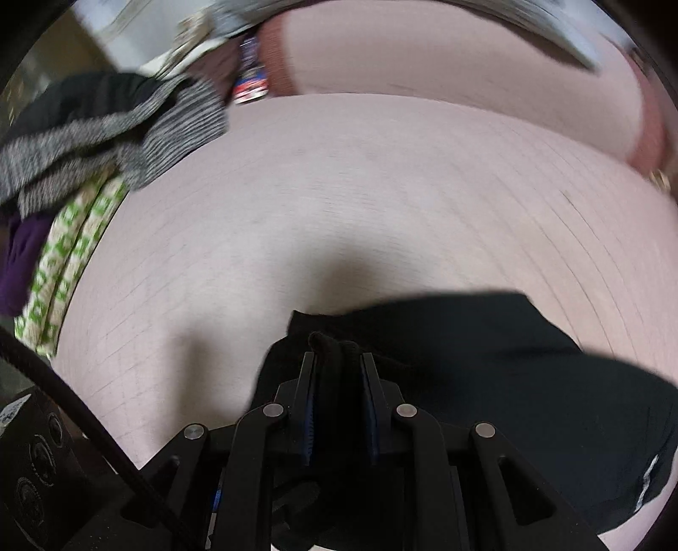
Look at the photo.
Prompt: What's the distance from my viewpoint to the striped grey garment located at x=140, y=126? Measure in cm. Answer in JSON.
Response: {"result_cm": 33.3}

Prompt: So how far away from us is the black pants located at x=487, y=373 in this picture? Measure in cm. Answer in JSON.
Response: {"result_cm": 13.8}

Prompt: Who's closer to the camera, pixel x=230, y=383 or pixel x=390, y=179? Answer in JSON.
Response: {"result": "pixel x=230, y=383"}

Prompt: Camera distance of the pink quilted bed located at x=382, y=203? Measure in cm. Answer in JSON.
Response: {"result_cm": 21.8}

Prompt: Pixel x=477, y=276 closer than 38 centimetres to the lens? Answer in JSON.
Response: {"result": true}

Prompt: Say how much deeper pixel x=204, y=244 sits than pixel x=354, y=290. Measure in cm. Answer in JSON.
Response: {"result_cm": 5.2}

